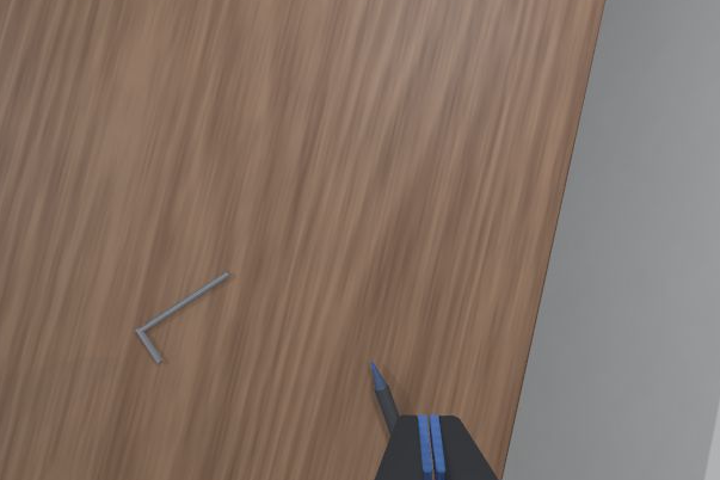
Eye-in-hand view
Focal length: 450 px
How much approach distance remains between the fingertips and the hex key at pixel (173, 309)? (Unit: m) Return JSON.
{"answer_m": 0.157}
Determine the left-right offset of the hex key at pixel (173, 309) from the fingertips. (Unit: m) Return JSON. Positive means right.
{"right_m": -0.151}
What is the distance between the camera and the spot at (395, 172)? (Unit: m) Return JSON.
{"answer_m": 0.305}
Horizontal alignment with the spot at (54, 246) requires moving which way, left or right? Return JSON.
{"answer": "left"}
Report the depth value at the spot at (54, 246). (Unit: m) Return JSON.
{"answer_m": 0.293}
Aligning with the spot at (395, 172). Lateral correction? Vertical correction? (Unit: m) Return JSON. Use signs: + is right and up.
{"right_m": -0.007, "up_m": 0.028}
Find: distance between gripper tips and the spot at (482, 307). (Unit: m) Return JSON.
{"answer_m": 0.193}
